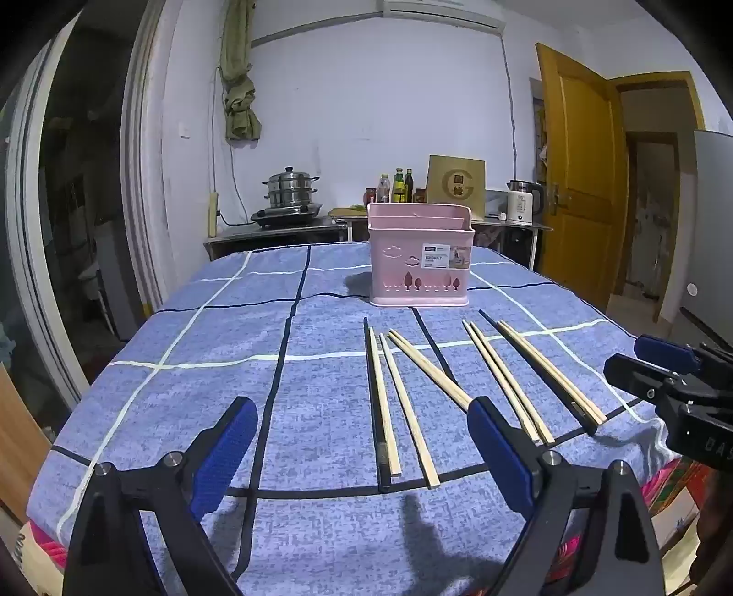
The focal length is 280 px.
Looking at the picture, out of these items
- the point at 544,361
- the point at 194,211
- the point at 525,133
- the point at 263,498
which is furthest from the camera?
the point at 525,133

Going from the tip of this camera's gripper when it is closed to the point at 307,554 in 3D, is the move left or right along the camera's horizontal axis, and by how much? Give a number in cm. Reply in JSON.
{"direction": "left", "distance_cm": 3.0}

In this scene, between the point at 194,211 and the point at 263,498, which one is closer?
the point at 263,498

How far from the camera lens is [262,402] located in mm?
225

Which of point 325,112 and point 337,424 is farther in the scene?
point 325,112

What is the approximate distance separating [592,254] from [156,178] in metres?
2.46

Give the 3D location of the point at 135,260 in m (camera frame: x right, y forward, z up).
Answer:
(-1.055, 0.965, 0.279)

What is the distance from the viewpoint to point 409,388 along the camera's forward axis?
24.1 cm

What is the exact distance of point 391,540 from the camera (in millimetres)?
121

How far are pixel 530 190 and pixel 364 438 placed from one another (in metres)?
1.52

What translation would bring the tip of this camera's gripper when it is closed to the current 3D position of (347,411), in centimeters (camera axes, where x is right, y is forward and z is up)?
(-1.2, 8.8, -3.8)

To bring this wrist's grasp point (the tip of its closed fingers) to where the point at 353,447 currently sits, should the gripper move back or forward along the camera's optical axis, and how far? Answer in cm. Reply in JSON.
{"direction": "forward", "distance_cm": 5.5}

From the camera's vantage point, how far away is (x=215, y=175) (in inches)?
48.29

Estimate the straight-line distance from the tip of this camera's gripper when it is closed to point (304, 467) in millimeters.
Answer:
84

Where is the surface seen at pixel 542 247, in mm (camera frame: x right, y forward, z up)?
(1040, 1352, 425)

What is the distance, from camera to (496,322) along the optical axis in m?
0.34

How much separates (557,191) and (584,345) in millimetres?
1462

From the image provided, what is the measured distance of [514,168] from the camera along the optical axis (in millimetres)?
1495

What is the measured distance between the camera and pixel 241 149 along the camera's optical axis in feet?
4.76

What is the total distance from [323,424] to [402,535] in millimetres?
106

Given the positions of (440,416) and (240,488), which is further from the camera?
(440,416)

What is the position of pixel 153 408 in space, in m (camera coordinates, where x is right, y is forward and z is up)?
(-0.201, 0.205, -0.084)

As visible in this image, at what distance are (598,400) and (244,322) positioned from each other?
0.42 m

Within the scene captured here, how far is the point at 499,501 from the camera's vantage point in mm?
135

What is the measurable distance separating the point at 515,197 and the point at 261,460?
1533 millimetres

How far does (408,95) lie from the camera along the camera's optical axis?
1316 millimetres

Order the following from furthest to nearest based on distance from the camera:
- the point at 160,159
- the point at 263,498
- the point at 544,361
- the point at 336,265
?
the point at 160,159 → the point at 336,265 → the point at 544,361 → the point at 263,498
